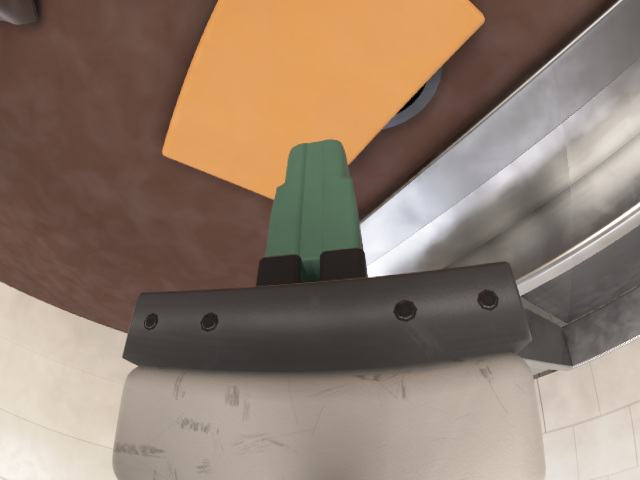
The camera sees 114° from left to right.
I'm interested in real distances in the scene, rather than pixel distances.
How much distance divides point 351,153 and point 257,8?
125 millimetres

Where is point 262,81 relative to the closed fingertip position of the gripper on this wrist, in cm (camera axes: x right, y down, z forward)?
(-3.9, -7.7, 5.9)

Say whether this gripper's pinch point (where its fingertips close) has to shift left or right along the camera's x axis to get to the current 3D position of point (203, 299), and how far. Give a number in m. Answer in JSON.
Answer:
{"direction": "left", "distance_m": 0.030}

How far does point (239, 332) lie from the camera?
6.6cm

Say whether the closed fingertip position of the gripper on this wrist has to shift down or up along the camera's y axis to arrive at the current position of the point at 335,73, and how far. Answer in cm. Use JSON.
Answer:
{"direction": "up", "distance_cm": 8.0}

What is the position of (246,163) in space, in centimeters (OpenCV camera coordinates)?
(-5.8, -6.0, 24.4)

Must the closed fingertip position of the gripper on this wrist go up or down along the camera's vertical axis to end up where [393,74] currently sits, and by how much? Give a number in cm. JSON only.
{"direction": "up", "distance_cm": 8.0}

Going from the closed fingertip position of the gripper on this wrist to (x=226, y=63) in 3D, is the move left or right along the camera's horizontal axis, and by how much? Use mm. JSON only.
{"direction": "left", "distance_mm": 61}

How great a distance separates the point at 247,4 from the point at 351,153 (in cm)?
13.1

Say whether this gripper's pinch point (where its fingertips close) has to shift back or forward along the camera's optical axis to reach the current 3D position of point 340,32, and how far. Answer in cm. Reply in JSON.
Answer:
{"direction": "forward", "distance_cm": 3.2}

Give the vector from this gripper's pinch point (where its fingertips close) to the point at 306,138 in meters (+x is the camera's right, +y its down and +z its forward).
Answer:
(-0.012, -0.049, 0.096)

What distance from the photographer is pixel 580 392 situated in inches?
41.19

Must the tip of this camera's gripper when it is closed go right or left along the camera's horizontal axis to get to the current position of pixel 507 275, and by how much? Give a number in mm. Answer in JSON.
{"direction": "right", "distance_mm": 39}

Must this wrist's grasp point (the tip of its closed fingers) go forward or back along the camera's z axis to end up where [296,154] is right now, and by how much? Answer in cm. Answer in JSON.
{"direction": "back", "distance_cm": 1.9}

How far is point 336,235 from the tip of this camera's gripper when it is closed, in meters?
0.050

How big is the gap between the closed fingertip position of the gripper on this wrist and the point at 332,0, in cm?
11.0

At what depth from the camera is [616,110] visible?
189 mm

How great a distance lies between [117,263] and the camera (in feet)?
1.325

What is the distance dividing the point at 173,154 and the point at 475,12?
239 mm

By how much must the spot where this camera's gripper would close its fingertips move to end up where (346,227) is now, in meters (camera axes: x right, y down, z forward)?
(0.005, 0.022, -0.043)
